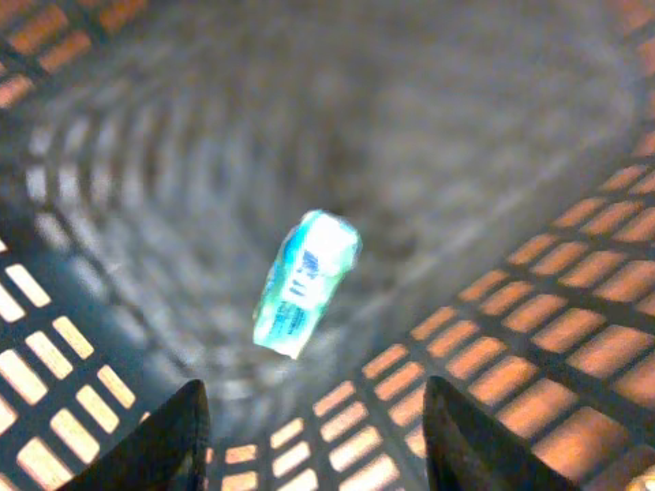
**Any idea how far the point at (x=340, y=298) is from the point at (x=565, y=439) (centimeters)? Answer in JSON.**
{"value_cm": 14.7}

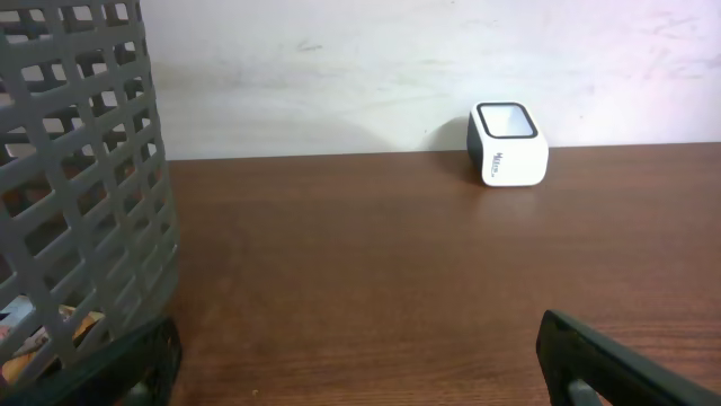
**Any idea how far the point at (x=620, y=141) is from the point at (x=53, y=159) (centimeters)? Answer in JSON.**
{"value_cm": 77.4}

